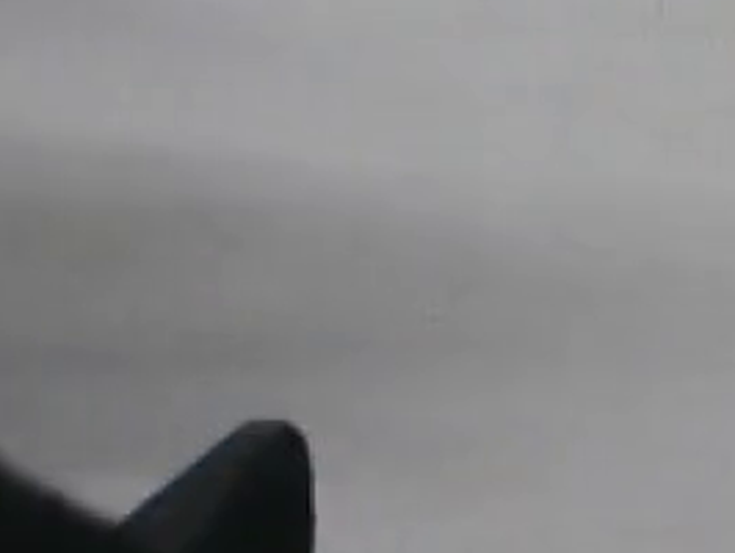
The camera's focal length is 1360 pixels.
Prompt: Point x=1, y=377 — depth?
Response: 241 mm or so.

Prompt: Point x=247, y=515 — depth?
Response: 101 mm or so.

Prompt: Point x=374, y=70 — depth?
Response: 246 mm or so.

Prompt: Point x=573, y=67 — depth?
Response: 258 mm or so.

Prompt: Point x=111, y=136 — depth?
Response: 235 mm or so.

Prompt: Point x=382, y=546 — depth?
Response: 276 mm or so.

